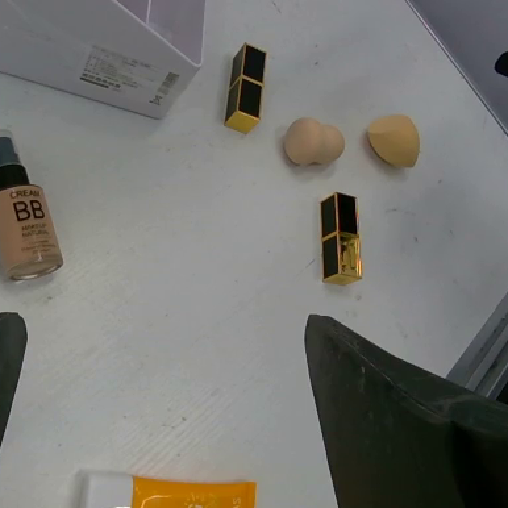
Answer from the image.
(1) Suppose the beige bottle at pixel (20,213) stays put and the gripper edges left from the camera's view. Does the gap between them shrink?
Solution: yes
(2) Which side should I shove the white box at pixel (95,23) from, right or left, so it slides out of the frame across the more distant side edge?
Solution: left
